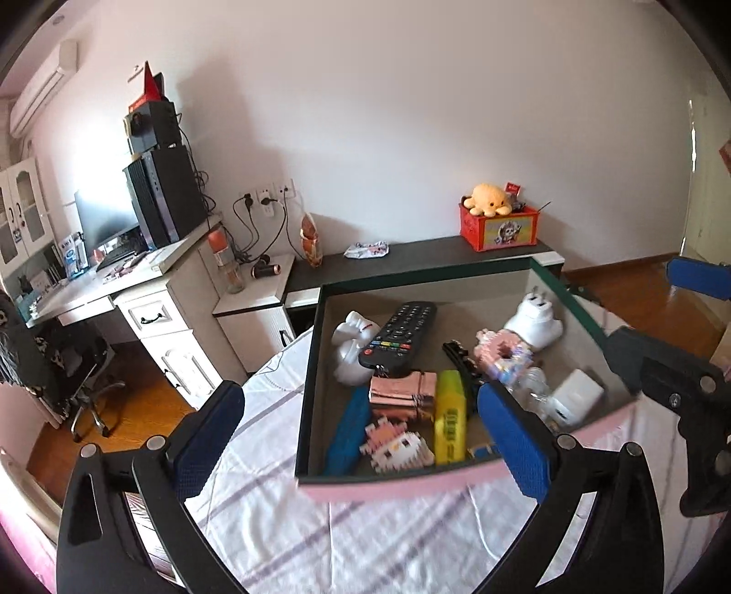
Along the viewing direction, how far away is the bed near (x=365, y=525)?
(A) 32 cm
(B) 16 cm

(B) 16 cm

Distance from the white figurine near (x=349, y=347) to the bed near (x=365, y=525)?
(A) 11 cm
(B) 22 cm
(C) 16 cm

(C) 16 cm

Check if the white figurine near (x=349, y=347) is closer to camera than the yellow highlighter near (x=450, y=416).
(A) Yes
(B) No

(B) No

Depth of the black remote control near (x=397, y=336) from the viewer?
(A) 26 cm
(B) 9 cm
(C) 13 cm
(D) 18 cm

(A) 26 cm

